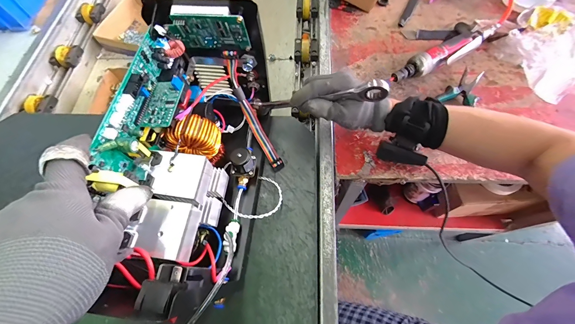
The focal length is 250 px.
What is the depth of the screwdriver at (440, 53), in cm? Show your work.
Opposite edges: (391, 74), (501, 24)
Actual size across the line of sight ≈ 22.8 cm
Apparent size = sqrt((501 - 391)^2 + (74 - 24)^2) = 121 px
Depth = focal length * actual size / apparent size = 250 * 22.8 / 121 = 47.1 cm
